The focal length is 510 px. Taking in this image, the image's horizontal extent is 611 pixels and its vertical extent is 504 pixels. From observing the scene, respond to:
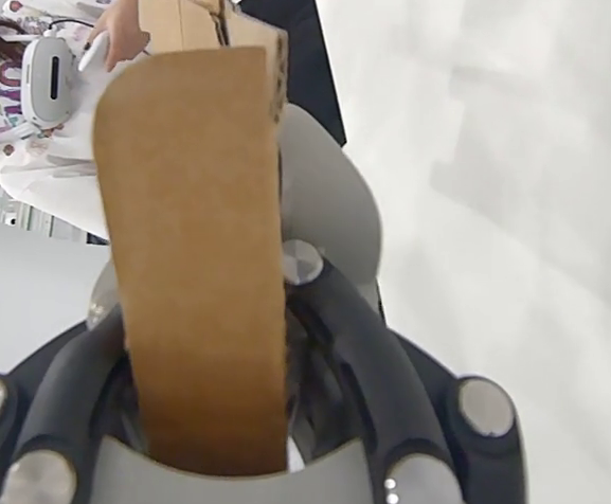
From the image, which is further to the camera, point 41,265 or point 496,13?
point 41,265

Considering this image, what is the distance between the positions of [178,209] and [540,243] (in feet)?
0.695

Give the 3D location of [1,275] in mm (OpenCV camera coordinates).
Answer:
(-247, 21, 401)

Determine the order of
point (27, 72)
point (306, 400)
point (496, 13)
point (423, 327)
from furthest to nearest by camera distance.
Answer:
point (27, 72)
point (423, 327)
point (496, 13)
point (306, 400)

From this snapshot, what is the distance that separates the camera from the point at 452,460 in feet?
0.250

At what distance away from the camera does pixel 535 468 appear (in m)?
0.260

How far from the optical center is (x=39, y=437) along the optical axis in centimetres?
6.6

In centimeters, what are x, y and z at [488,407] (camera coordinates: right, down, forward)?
(2.6, 2.1, 7.9)

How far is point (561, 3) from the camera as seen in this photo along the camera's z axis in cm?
20.9

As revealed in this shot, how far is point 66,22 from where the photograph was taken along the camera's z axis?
787 mm

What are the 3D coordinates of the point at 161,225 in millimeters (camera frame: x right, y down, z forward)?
(-21, -4, 72)

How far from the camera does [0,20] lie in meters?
0.768

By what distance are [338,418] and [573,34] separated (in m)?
0.203

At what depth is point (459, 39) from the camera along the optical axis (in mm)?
280

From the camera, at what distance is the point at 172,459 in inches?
3.42

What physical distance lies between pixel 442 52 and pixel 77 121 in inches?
28.19

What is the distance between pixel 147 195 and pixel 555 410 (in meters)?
0.232

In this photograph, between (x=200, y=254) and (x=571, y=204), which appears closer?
(x=200, y=254)

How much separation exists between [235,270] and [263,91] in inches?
1.04

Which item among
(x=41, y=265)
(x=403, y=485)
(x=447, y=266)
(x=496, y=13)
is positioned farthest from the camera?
(x=41, y=265)

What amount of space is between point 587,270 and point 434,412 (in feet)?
0.575

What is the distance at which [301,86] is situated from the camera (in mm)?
726

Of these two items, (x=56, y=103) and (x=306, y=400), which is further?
(x=56, y=103)
